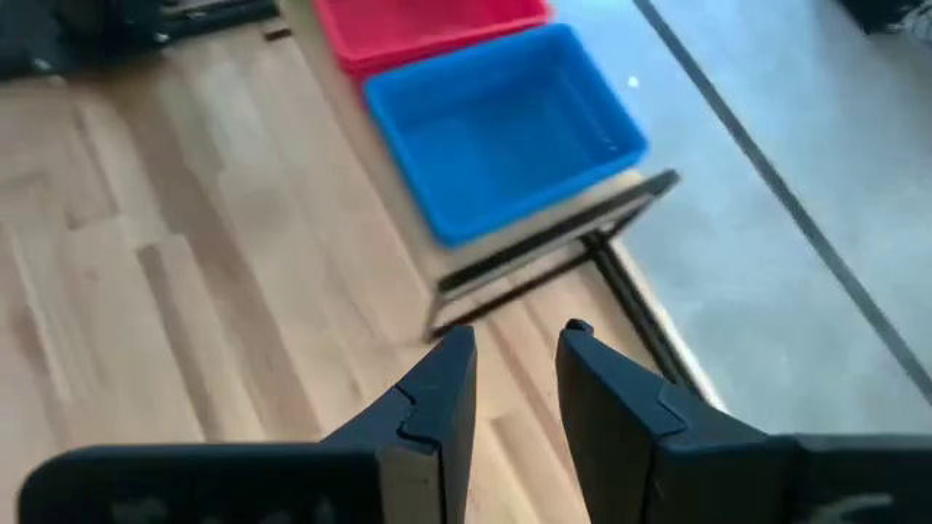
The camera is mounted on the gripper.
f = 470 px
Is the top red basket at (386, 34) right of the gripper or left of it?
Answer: Left, that's it.
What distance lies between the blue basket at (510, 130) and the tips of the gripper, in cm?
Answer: My estimate: 29.0 cm.
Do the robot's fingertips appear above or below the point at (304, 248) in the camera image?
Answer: The robot's fingertips appear below the point at (304, 248) in the camera image.
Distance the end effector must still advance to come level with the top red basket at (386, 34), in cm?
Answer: That'd be 34.3 cm.
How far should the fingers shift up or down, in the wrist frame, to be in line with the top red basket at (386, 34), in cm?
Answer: Nudge it 9.8 cm up.
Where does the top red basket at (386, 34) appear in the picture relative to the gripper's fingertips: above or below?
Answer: The top red basket at (386, 34) appears above the gripper's fingertips in the picture.
